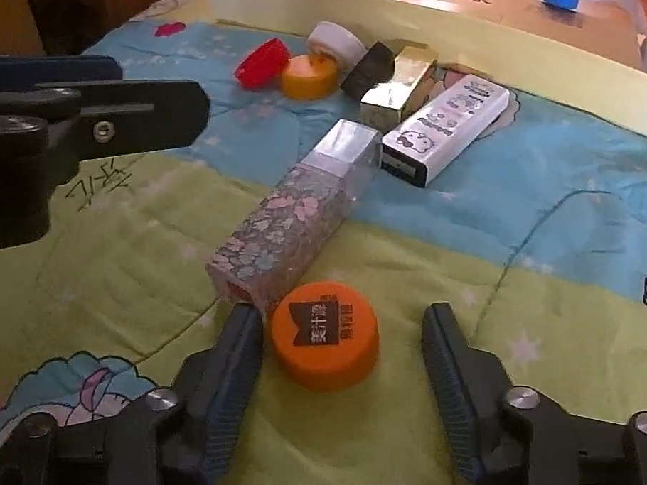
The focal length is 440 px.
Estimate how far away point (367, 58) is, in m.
0.206
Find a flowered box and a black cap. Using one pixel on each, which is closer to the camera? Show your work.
Flowered box: pixel (298, 212), depth ~ 13.7 cm
Black cap: pixel (369, 67), depth ~ 20.3 cm
Compare the depths: 13.7 < 20.3
Closer: flowered box
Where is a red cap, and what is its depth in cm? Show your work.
Pixel: (260, 63)
Edges: (242, 88), (285, 44)
Size in pixels = sqrt((285 - 242)**2 + (88 - 44)**2) = 62 px
Actual size ~ 3.2 cm
Depth = focal length * actual size / size in pixels = 440 * 3.2 / 62 = 22.7 cm
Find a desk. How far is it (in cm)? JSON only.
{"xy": [568, 283], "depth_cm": 13.4}
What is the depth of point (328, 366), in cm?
10.7
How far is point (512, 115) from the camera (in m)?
0.200
